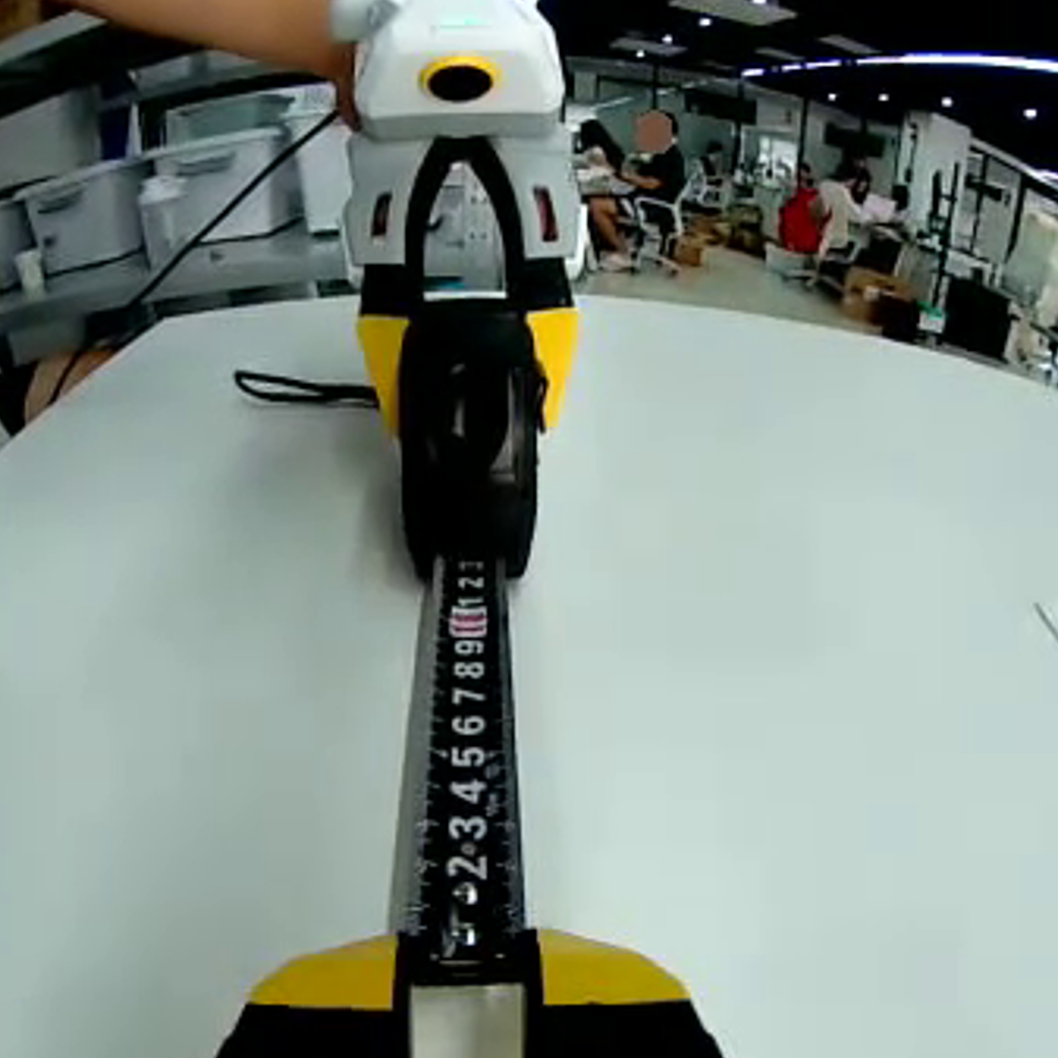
How wide do my fingers need to spread to hold the black numbered blade at x=469, y=915? Answer in a sentence.
Answer:
I'd say 22 mm.
